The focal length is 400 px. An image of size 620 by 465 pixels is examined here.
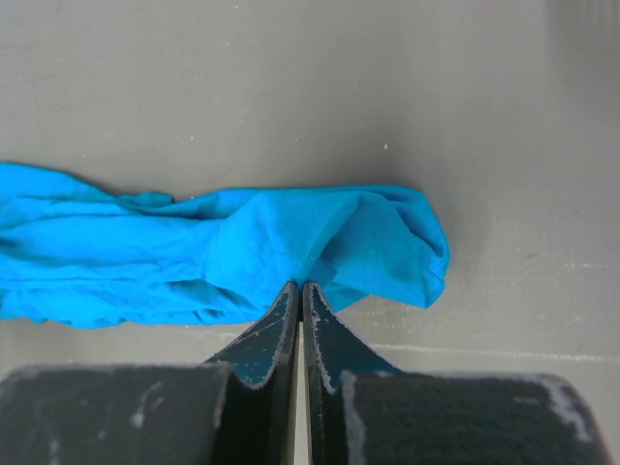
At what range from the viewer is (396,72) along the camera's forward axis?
27.1 centimetres

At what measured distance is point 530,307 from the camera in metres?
0.255

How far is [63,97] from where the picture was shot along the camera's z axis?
0.386m

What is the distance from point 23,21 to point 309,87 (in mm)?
319

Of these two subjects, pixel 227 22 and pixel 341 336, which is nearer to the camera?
pixel 341 336

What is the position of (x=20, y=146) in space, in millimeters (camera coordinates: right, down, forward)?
(-304, -90, 416)

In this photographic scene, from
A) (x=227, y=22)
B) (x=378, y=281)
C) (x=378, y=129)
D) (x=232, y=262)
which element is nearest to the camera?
(x=378, y=281)

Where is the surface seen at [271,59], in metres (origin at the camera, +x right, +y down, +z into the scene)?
(-0.029, -0.132, 0.303)

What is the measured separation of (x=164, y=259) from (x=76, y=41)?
235 mm

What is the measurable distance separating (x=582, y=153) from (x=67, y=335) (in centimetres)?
48.5

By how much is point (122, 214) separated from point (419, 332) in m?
0.251

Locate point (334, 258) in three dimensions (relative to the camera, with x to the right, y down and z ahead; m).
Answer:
(0.013, 0.013, 0.200)

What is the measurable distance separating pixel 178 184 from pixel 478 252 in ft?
0.809

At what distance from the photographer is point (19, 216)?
1.267ft

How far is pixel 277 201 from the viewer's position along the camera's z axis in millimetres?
204

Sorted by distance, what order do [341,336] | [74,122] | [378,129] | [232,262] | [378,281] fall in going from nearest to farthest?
[341,336] → [378,281] → [232,262] → [378,129] → [74,122]

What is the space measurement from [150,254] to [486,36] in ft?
0.933

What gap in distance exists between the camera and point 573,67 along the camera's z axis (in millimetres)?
234

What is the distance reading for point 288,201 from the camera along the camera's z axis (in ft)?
0.663

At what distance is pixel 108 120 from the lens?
14.49 inches

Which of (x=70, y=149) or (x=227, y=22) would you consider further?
(x=70, y=149)

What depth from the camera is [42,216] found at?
366 mm

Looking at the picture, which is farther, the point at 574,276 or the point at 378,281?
the point at 574,276
